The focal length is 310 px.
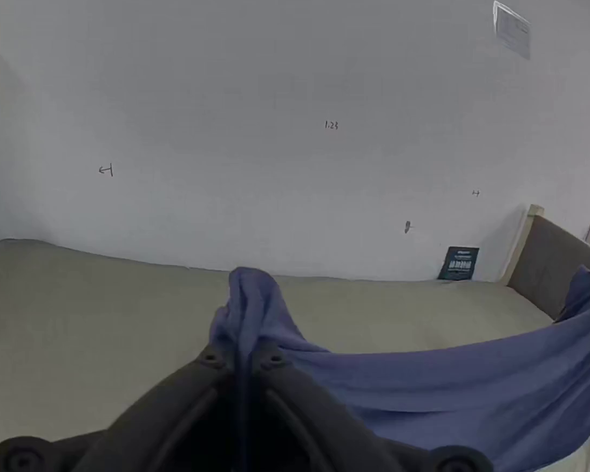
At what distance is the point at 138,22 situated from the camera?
2.007 feet

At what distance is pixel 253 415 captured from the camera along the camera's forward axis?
3.50 inches

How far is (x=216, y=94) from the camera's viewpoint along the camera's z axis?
2.432ft

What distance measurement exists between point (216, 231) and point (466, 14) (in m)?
1.10

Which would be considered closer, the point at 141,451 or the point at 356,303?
the point at 141,451

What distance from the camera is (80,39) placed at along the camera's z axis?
58.8 cm

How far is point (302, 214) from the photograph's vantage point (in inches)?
36.55

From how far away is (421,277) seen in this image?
1.12 m

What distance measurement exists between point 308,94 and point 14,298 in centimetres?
94.4

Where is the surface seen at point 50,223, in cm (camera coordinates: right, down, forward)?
(-80.1, -2.9, 79.0)

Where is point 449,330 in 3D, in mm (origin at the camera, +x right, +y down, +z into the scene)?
(454, 274, 803)

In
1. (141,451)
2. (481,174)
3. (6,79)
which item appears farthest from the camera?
(481,174)

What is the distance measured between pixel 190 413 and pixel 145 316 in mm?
668

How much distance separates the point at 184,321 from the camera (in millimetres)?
664

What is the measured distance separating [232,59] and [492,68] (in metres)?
0.89

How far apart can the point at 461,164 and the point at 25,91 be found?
57.15 inches

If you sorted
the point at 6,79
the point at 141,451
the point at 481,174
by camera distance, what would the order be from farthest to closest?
1. the point at 481,174
2. the point at 6,79
3. the point at 141,451

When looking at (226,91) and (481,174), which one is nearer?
(226,91)

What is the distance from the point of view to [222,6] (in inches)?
25.27

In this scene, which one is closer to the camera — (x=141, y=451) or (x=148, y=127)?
(x=141, y=451)

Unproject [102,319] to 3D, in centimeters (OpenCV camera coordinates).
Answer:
(-42.6, 20.0, 58.4)

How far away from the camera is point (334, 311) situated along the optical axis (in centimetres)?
82.2

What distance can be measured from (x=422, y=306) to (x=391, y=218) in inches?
11.79
